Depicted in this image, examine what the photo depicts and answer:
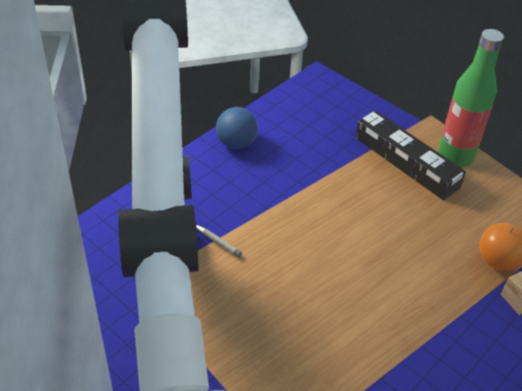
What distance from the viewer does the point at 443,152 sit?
3.985 ft

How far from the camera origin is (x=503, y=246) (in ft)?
3.384

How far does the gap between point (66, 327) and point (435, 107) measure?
2.034 m

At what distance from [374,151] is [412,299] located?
29.2 cm

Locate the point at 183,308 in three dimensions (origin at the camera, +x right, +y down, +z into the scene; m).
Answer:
(-0.060, 0.088, 0.594)

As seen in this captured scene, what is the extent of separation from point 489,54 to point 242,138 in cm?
38.5

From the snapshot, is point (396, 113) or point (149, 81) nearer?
point (149, 81)

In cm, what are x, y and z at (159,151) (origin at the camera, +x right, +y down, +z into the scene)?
(-8.7, -3.7, 65.0)

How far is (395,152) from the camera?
3.914 feet

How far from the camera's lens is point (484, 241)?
1051mm

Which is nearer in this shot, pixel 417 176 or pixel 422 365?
pixel 422 365

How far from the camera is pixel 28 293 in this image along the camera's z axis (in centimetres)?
52.3

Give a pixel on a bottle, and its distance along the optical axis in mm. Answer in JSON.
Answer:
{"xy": [471, 103], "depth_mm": 1124}

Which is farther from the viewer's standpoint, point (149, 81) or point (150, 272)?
point (149, 81)

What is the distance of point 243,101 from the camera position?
2480 millimetres

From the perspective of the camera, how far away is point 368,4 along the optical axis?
291.2cm

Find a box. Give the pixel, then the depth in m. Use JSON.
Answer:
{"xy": [410, 155], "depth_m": 1.175}

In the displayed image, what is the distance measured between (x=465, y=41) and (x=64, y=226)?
94.05 inches

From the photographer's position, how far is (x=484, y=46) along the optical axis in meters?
1.071
